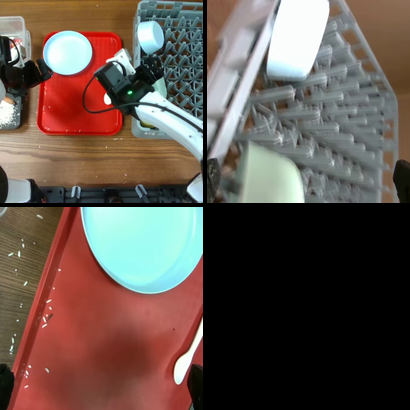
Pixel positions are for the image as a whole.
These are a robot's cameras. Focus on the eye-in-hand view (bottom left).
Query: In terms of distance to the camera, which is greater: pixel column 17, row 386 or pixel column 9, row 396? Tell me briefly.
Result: Pixel column 17, row 386 is the more distant one.
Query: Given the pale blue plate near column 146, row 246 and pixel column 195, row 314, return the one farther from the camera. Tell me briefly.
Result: Pixel column 195, row 314 is deeper.
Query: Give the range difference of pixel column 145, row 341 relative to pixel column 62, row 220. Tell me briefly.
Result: Pixel column 145, row 341 sits 79 mm further back.
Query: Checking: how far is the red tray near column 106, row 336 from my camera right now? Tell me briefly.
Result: 234 mm or so.
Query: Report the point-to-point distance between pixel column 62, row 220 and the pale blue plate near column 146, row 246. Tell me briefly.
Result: ~106 mm
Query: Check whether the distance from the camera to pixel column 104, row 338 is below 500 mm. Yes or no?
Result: Yes
